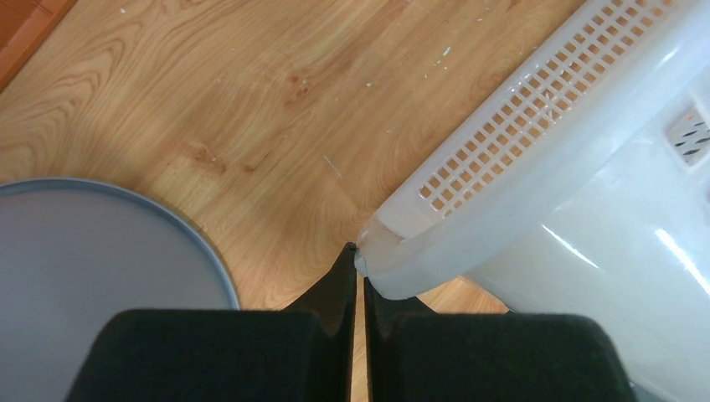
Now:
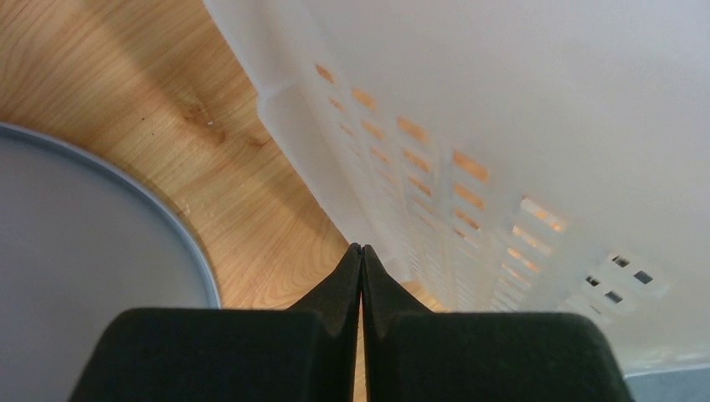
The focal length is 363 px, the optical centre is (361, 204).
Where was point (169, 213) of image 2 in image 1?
[191, 230]
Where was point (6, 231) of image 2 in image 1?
[85, 256]
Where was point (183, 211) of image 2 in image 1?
[202, 228]
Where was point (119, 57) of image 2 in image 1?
[149, 124]
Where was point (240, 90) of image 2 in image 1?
[232, 131]
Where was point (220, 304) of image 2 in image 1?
[238, 302]
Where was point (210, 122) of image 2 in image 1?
[214, 159]
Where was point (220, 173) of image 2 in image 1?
[225, 196]
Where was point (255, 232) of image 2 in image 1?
[258, 239]
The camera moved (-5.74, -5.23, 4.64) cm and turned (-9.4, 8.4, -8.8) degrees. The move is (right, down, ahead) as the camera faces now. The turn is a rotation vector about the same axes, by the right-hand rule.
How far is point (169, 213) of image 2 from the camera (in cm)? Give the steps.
Match in image 1: (191, 230)
Lens distortion: small
Without the rotation = (191, 230) rotated by (9.4, -8.4, 8.8) degrees = (122, 137)
Disparity in y = 137 - 213 = -76 px
Pixels from centre = 137 - 204 = -67 px
Depth = (focal length * move down - pixels from centre * move ahead) / disparity = (363 * (-5.23) - (-67) * 4.64) / (-76) = (-1898.49 - (-310.88)) / (-76) = -1587.61 / (-76) = 20.9 cm
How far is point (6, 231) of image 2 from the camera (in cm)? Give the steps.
Match in image 1: (85, 256)
Lens distortion: small
Without the rotation = (85, 256) rotated by (9.4, -8.4, 8.8) degrees = (-11, 146)
Disparity in y = 146 - 231 = -85 px
Pixels from centre = 146 - 204 = -58 px
Depth = (focal length * move down - pixels from centre * move ahead) / disparity = (363 * (-5.23) - (-58) * 4.64) / (-85) = (-1898.49 - (-269.12)) / (-85) = -1629.37 / (-85) = 19.2 cm
